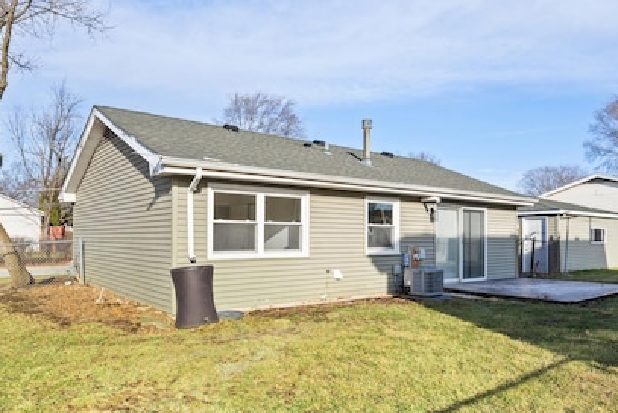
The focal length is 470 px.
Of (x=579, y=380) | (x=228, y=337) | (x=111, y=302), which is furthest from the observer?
(x=111, y=302)

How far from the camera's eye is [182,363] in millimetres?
4972

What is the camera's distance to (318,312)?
803 centimetres

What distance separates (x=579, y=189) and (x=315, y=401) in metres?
29.2

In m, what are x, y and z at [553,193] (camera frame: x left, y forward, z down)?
(-14.94, 29.63, -0.74)

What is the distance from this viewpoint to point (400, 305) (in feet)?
28.9

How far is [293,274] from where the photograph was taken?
8.78 m

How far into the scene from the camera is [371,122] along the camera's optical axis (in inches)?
481

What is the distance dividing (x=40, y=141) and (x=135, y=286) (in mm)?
29941

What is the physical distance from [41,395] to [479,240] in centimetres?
1118

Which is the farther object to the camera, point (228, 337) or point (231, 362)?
point (228, 337)

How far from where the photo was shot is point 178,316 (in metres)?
6.97

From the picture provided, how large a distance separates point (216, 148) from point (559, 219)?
45.2 ft

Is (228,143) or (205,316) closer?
(205,316)

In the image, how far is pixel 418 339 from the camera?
242 inches

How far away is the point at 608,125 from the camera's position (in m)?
40.5

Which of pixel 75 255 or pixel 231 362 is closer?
pixel 231 362

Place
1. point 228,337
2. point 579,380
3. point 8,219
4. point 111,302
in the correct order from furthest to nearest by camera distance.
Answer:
point 8,219 > point 111,302 > point 228,337 > point 579,380

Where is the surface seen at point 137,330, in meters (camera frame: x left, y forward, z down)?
(2.53, 6.76, 1.83)

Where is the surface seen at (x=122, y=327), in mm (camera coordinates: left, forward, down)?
(2822, 6909, 1825)

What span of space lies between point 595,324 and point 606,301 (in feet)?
9.73

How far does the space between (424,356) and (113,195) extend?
7626 millimetres

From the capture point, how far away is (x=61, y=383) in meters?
4.39
